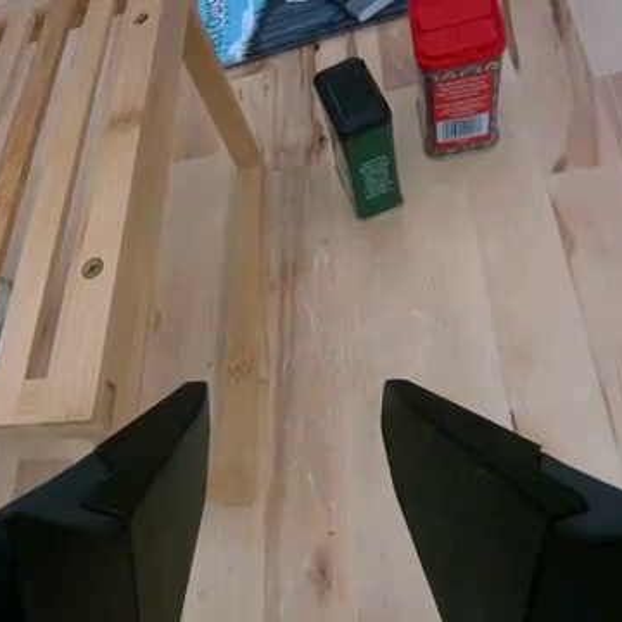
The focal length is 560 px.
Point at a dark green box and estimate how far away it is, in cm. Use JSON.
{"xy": [360, 118], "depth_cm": 31.7}
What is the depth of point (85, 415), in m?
0.18
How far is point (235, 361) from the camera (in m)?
0.37
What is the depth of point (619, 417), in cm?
28.5
